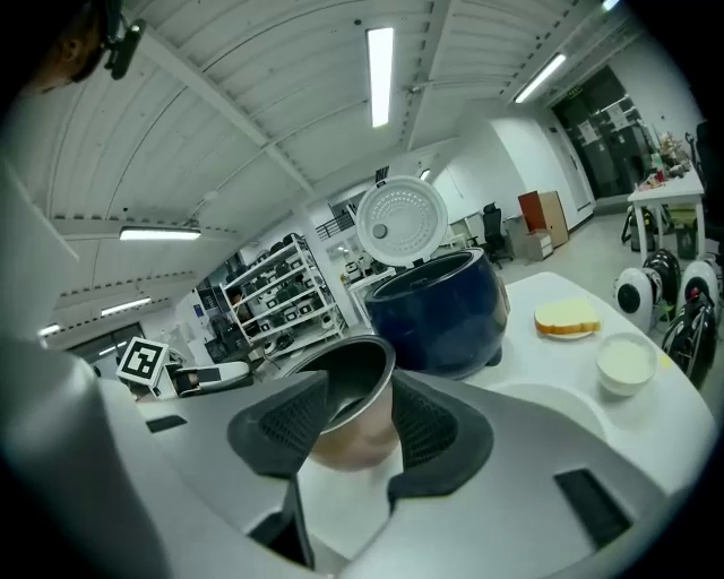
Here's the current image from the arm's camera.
Input: What is the depth value of the surface at 213,231 in m? Answer in a sentence.
Output: Seen from the camera, the surface at 213,231 lies at a depth of 2.57 meters.
Input: dist the surface at 347,299 to the surface at 285,188 in m? Answer in a sentence.
Output: The actual distance between the surface at 347,299 and the surface at 285,188 is close to 2.37 meters.
Input: What distance is the surface at 347,299 from the camera at in m? Answer in a sentence.
Output: From the look of it, the surface at 347,299 is 3.24 meters from the camera.
Input: Give an estimate of the distance between the surface at 251,261 and the surface at 231,207. Report lengths in m. Answer in a sentence.
Output: The straight-line distance between the surface at 251,261 and the surface at 231,207 is 1.13 meters.
Input: Figure out whether the surface at 251,261 or the surface at 231,207 is nearer the camera. Answer in a sentence.
Output: Of the surface at 231,207 and the surface at 251,261, nearest the camera position is the surface at 231,207.
Input: Checking: how far is the surface at 421,210 from my camera right now in m? Answer in a sentence.
Output: Looking through the camera, the surface at 421,210 is about 0.45 meters away.
Input: Kindly provide the distance between the surface at 421,210 and the surface at 213,231. Report lengths in m. Answer in a sentence.
Output: The real-world distance between the surface at 421,210 and the surface at 213,231 is approximately 3.74 meters.
